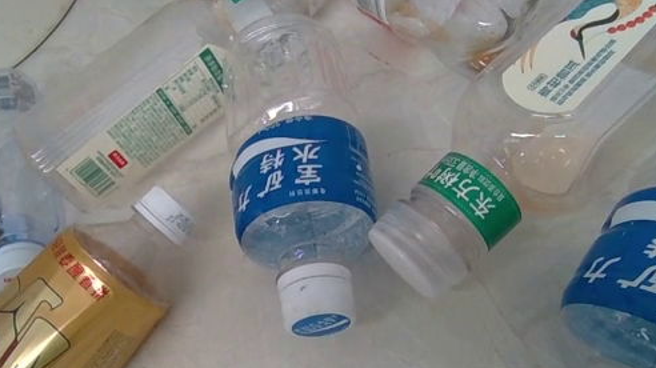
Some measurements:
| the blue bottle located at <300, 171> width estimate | 6.1 centimeters |
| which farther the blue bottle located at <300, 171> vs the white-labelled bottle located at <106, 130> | the white-labelled bottle |
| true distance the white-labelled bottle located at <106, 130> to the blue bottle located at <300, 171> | 13.2 centimeters |
